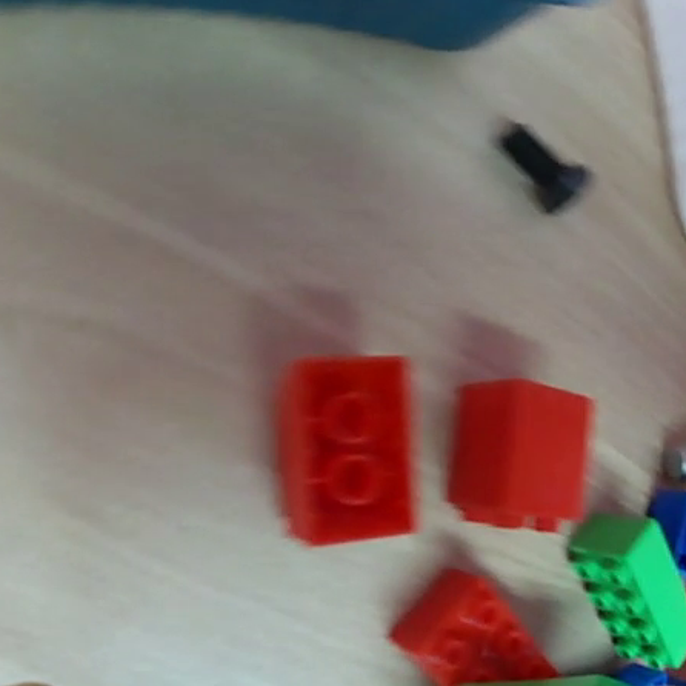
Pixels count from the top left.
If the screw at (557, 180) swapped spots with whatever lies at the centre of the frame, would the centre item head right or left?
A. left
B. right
B. right
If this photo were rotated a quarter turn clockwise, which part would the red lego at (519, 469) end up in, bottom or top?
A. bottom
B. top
A. bottom
